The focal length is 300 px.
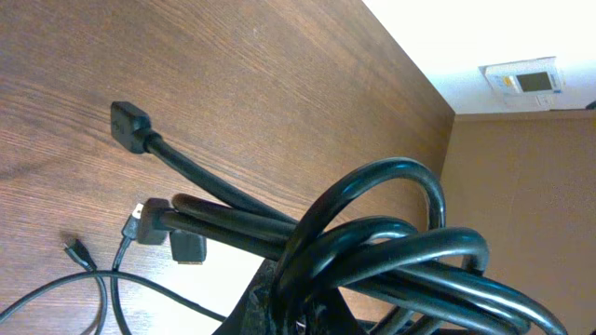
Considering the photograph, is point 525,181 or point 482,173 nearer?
point 525,181

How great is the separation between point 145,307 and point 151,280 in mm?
34

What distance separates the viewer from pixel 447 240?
0.242 ft

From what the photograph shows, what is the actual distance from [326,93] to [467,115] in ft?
1.946

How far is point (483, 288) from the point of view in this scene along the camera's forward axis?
8.3cm

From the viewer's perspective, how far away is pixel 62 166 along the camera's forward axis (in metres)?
0.305

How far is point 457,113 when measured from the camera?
920mm

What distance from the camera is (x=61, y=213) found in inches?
12.15

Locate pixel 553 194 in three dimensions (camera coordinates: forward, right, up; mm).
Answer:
(708, 604, -64)

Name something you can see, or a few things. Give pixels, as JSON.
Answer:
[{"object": "cables", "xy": [391, 251]}]

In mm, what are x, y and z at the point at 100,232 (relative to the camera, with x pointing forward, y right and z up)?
(333, -220, -71)

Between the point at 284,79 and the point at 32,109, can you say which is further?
the point at 284,79

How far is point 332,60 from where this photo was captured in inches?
21.53

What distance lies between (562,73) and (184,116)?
2.449 ft

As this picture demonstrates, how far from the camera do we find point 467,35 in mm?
600

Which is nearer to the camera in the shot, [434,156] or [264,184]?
[264,184]

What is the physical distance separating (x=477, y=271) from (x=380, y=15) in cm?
63.9

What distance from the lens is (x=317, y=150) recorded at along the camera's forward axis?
0.543 meters
